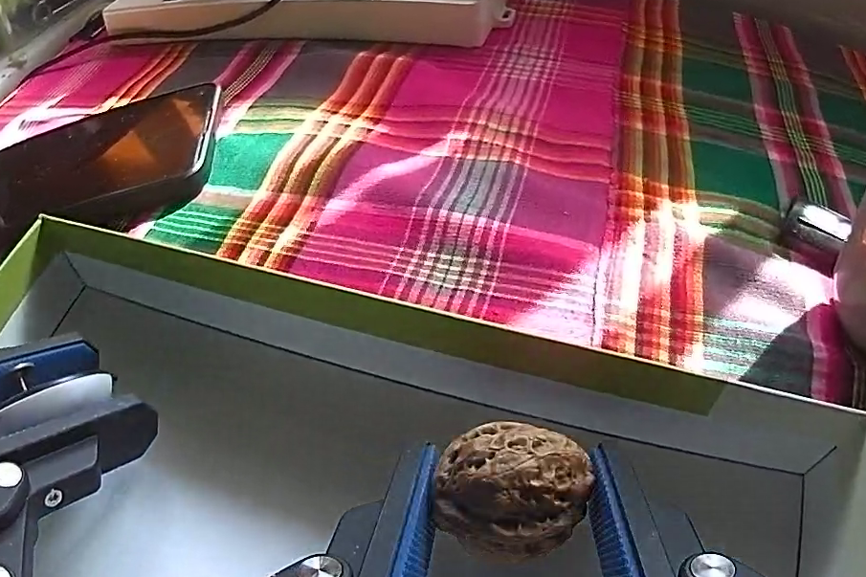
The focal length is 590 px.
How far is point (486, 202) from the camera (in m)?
0.201
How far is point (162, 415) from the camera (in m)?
0.145
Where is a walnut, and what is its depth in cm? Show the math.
Pixel: (514, 486)
Edges: (436, 471), (584, 510)
Size in pixels = sqrt((584 - 436)**2 + (510 - 471)**2) = 153 px
Physical size ~ 2.9 cm
Depth = focal length * physical size / size in pixels = 590 * 2.9 / 153 = 11.2 cm
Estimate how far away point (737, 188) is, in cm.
21.8
